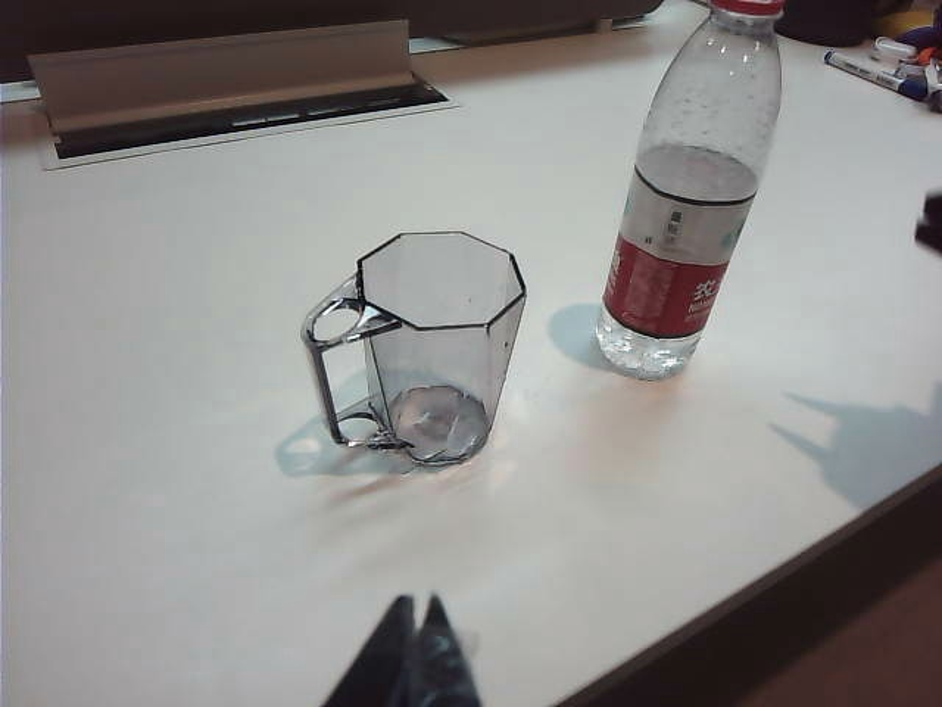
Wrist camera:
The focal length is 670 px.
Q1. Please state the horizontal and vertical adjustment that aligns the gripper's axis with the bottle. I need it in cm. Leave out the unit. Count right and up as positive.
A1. [11.1, 1.3]

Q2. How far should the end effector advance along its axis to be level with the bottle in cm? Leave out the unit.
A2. 26.3

